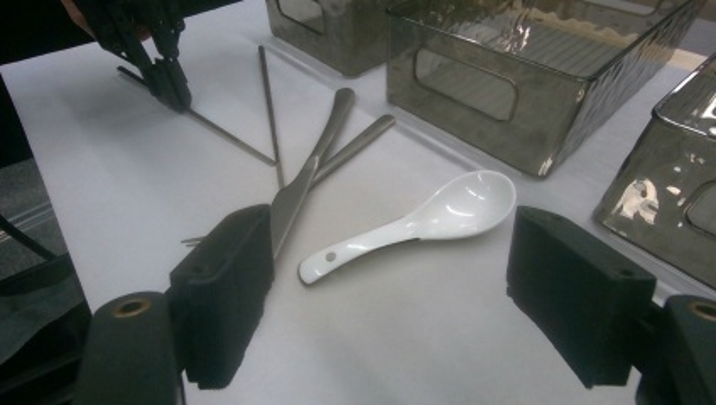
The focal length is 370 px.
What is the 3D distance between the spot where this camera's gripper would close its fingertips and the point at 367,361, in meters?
0.093

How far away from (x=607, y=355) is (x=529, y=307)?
23mm

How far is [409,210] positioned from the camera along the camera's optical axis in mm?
239

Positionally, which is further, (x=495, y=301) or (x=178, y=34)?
(x=178, y=34)

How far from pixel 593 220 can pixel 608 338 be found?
18.6 centimetres

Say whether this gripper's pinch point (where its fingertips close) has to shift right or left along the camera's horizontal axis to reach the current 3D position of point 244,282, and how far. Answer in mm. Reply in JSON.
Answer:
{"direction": "left", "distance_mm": 32}

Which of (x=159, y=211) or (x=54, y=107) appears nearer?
(x=159, y=211)

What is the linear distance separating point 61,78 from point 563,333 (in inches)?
18.94

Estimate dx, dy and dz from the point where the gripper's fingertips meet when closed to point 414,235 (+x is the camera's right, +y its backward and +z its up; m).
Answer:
(0.024, -0.101, -0.013)

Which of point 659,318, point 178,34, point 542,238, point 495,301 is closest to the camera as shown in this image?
point 659,318

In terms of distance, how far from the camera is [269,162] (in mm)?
275

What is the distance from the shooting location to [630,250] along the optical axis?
0.210 metres

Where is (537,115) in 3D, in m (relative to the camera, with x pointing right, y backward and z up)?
(0.110, -0.224, 0.053)

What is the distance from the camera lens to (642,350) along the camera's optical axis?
0.067 metres

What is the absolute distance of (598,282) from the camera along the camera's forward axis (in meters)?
0.071

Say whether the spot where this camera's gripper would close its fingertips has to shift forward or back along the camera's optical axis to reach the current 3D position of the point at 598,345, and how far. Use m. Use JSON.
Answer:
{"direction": "back", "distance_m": 0.041}

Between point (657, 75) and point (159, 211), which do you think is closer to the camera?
point (159, 211)

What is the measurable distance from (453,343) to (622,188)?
128 millimetres

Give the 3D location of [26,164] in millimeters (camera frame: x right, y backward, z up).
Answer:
(-1196, -1316, 138)

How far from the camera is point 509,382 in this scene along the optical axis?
16.6 cm

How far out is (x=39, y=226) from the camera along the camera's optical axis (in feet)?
3.690

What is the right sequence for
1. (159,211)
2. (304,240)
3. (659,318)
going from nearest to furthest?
(659,318)
(304,240)
(159,211)

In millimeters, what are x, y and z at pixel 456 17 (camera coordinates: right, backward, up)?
(91, -336, 170)

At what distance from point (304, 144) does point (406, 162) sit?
8.1 cm

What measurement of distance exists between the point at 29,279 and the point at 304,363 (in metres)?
0.340

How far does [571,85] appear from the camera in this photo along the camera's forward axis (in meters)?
0.203

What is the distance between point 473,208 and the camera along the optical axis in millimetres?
229
